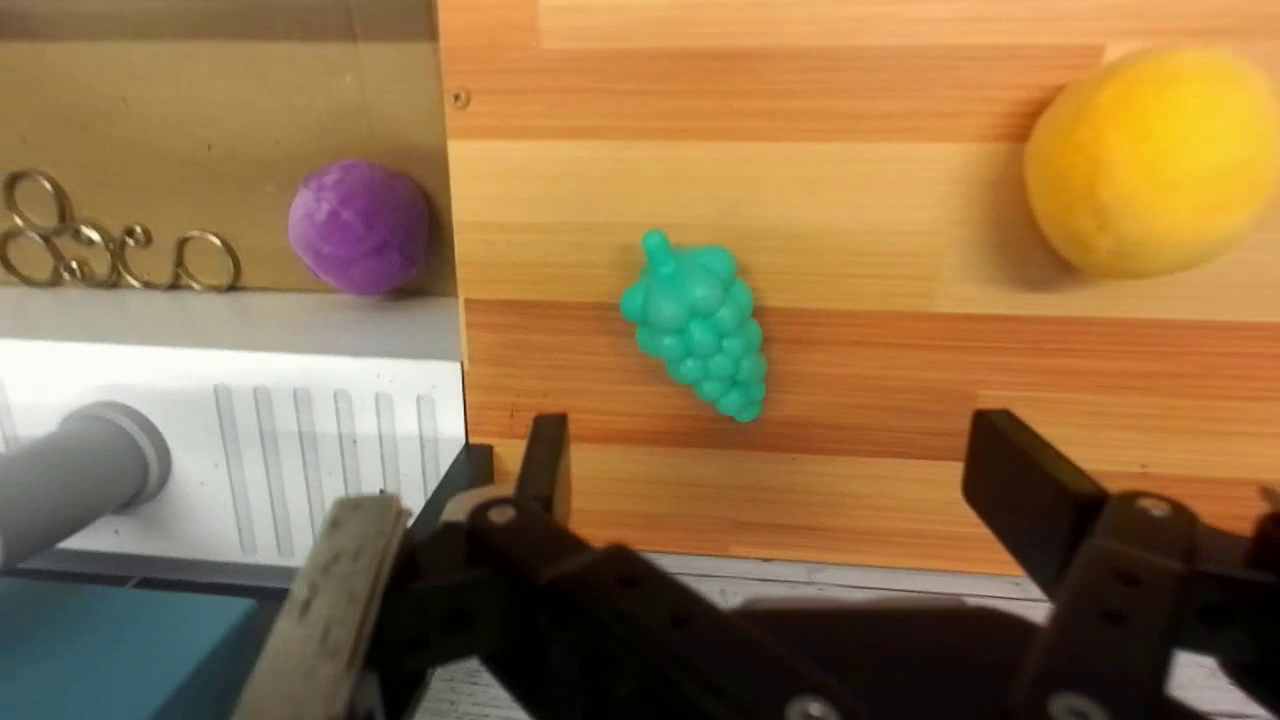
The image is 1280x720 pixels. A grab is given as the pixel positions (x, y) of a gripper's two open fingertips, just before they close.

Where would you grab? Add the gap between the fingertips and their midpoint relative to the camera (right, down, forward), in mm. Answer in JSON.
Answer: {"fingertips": [[631, 361], [782, 285]], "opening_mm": 64, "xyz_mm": [24, -14, 275]}

